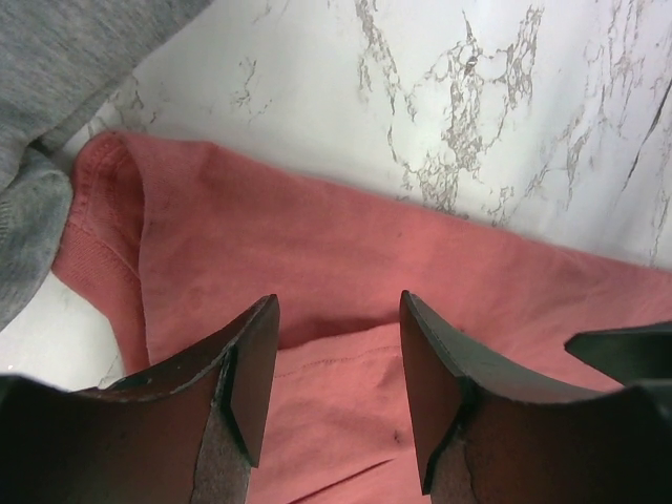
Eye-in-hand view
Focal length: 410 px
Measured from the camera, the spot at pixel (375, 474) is 25.3 centimeters away.
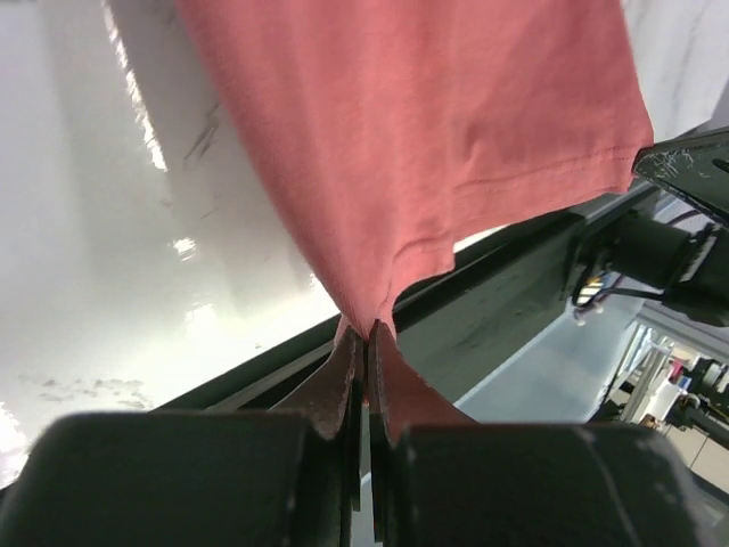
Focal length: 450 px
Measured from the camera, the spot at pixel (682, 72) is 41.5 centimeters away.
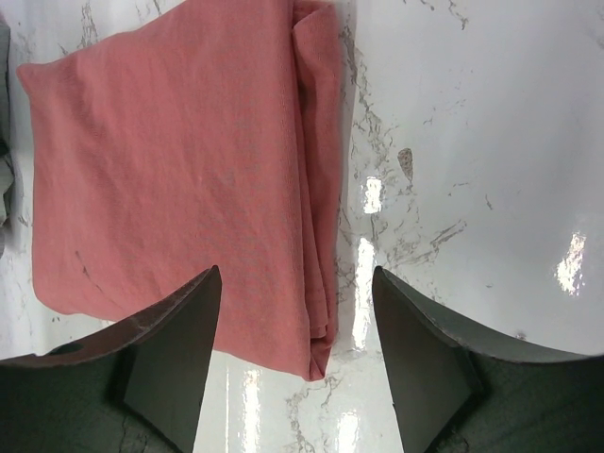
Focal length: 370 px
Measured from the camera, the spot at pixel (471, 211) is 16.5 centimeters away.
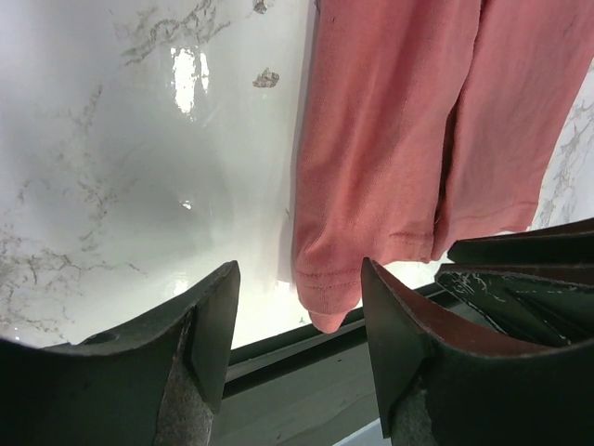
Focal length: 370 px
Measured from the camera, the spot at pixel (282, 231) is 17.9 centimeters away.
